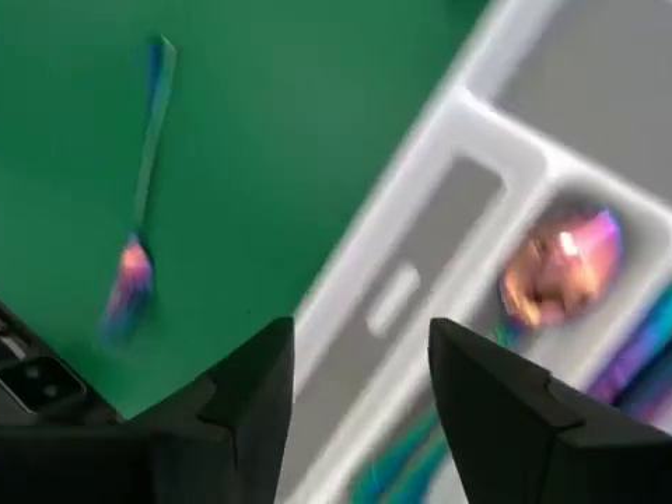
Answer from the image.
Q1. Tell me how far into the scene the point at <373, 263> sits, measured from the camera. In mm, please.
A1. 256

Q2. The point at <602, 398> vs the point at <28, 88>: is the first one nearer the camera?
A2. yes

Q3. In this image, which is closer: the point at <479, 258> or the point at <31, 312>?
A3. point at <479, 258>

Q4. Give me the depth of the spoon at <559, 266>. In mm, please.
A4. 212

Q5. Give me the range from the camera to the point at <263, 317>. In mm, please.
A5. 280

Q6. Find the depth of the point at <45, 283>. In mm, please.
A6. 305

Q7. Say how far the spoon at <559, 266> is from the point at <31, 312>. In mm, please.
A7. 331

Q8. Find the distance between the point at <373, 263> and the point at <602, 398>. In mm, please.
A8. 128

